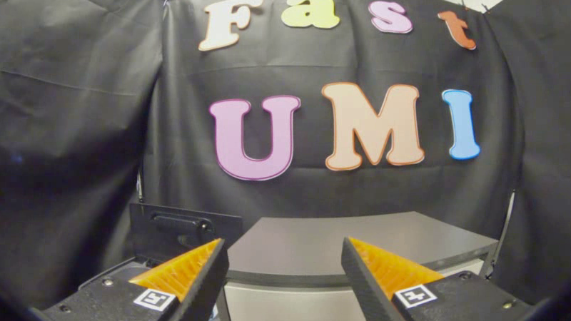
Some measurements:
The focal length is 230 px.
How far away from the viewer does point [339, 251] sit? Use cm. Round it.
Its depth is about 30 centimeters.

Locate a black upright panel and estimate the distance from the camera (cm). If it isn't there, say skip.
[182, 228], 52 centimeters

